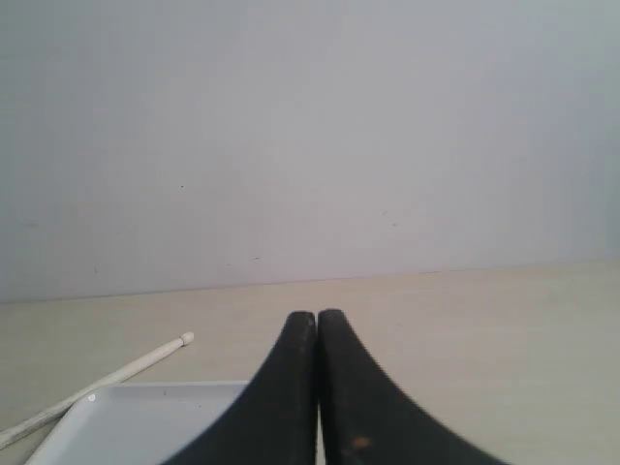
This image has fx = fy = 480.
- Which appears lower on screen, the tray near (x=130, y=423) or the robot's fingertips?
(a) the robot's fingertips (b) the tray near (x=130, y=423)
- (b) the tray near (x=130, y=423)
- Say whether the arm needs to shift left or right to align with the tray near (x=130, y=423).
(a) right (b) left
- (b) left
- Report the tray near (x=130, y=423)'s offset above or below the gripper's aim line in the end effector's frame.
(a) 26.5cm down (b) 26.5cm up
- (a) 26.5cm down
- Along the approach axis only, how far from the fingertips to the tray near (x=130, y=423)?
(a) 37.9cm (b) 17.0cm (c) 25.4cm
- (c) 25.4cm
